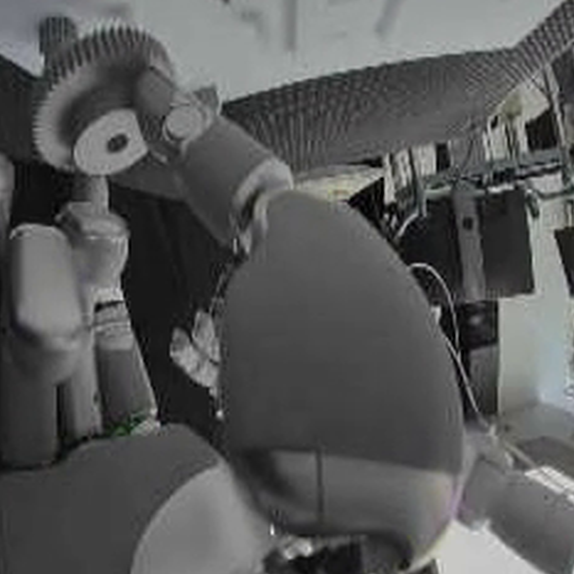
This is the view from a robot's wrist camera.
Q1. What distance is the point at (55, 33) from the camera at?
A1. The distance from the camera to the point at (55, 33) is 11.1 centimetres.

Q2. How far is the point at (141, 1) from me, looking through this camera?
A2. In camera coordinates, the point at (141, 1) has a depth of 12.8 centimetres.

Q3. In three-dimensional space, how far apart are the point at (55, 33) and the point at (434, 225)?
A3. Measured in 3D, the distance from the point at (55, 33) to the point at (434, 225) is 131.6 centimetres.

